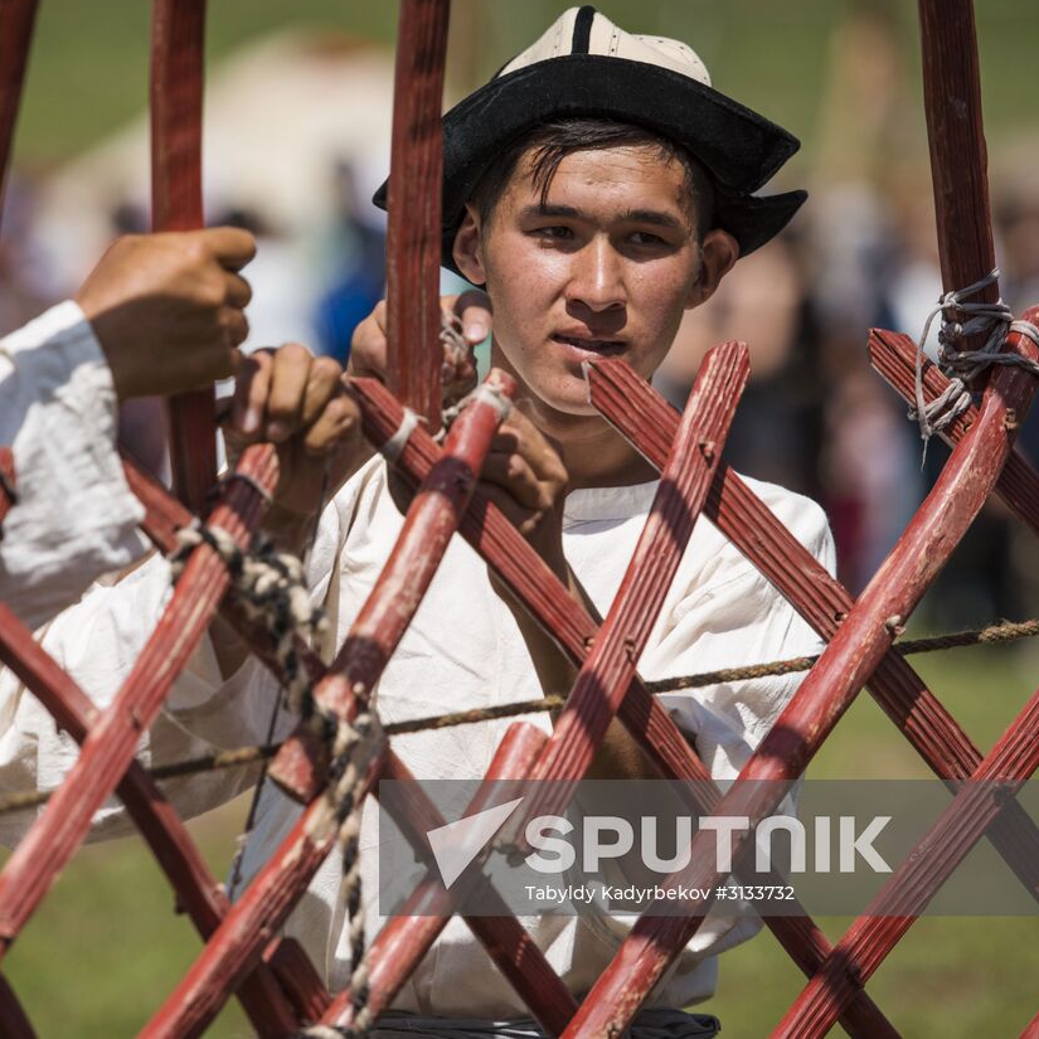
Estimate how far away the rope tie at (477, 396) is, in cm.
703.9
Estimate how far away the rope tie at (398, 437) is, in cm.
702.5
